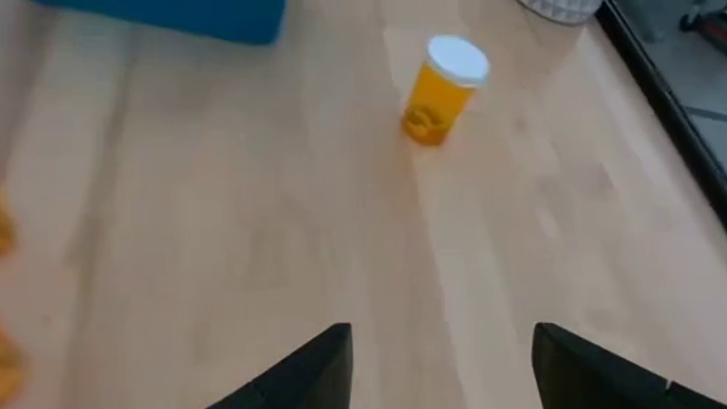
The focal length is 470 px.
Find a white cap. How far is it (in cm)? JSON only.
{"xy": [457, 58], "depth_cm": 30.7}
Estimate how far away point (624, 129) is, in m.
0.456
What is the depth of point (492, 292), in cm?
29.9
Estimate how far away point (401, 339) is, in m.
0.261
